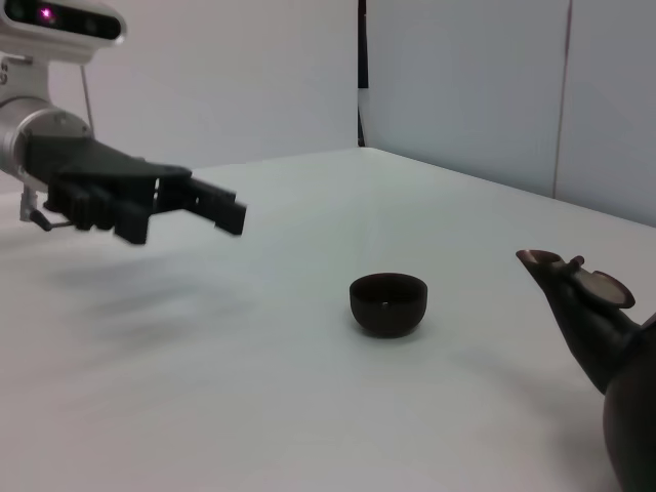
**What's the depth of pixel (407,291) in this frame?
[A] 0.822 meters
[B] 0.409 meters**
[B] 0.409 meters

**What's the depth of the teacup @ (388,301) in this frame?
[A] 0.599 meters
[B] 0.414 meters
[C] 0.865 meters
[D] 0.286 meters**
[B] 0.414 meters

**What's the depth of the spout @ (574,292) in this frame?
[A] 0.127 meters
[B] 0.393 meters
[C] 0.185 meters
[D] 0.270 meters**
[D] 0.270 meters

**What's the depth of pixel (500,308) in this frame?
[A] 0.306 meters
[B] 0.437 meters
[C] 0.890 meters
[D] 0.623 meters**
[B] 0.437 meters

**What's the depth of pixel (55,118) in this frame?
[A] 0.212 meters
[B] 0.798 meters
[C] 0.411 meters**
[C] 0.411 meters

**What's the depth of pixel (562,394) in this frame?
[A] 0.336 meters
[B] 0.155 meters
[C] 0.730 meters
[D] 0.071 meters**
[A] 0.336 meters

